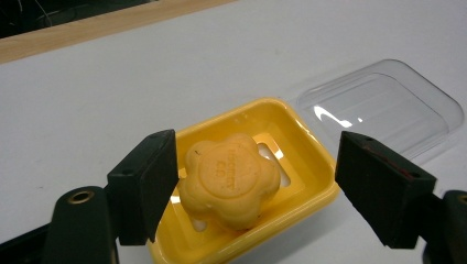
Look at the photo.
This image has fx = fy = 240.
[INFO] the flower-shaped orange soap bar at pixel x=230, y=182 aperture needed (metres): 0.058
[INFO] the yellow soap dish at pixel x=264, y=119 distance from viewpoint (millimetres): 201
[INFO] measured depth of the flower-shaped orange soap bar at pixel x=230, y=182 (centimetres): 14.3
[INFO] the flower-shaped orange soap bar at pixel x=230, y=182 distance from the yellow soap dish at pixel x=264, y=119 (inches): 3.0
